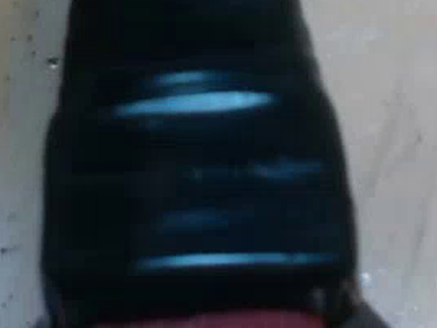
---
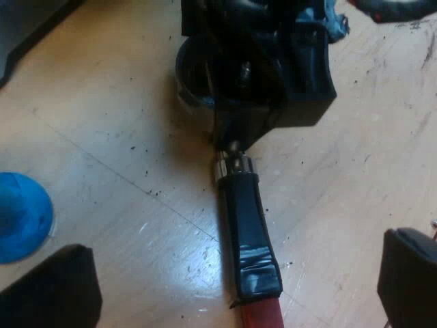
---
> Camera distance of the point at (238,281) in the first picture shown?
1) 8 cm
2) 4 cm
1
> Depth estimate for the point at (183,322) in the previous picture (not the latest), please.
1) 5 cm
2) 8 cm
2
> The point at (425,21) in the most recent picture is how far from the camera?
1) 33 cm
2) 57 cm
1
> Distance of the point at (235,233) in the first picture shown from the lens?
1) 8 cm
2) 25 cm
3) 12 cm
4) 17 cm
1
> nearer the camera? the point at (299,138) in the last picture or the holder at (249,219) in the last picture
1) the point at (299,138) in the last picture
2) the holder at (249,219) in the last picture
2
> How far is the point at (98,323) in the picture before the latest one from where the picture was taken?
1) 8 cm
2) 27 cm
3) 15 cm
1
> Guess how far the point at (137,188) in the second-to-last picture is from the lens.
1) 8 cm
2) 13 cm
1
